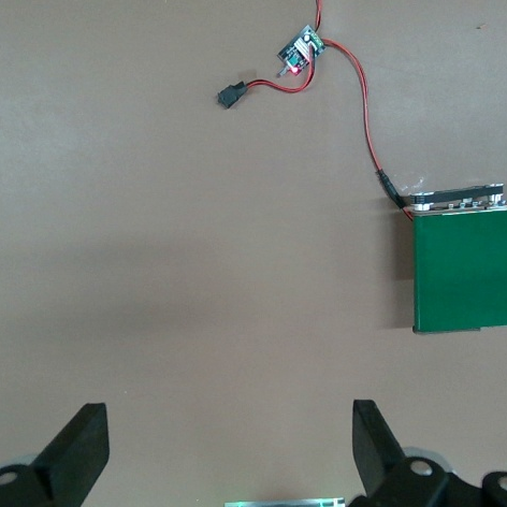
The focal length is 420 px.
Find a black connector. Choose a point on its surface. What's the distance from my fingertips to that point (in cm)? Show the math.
Where the fingertips would meet: pixel (232, 411), depth: about 16.4 cm
Black connector: pixel (232, 92), depth: about 52.5 cm
Forward = object depth - fingertip depth = 52.5 - 16.4 = 36.1 cm
Right of the fingertips: about -2.3 cm
Down from the fingertips: about -26.6 cm
Distance = sqrt(forward^2 + right^2 + down^2) = sqrt(36.1^2 + (-2.3)^2 + (-26.6)^2) = 44.9 cm
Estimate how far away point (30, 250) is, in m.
0.590
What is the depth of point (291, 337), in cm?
60.9
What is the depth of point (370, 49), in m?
0.521
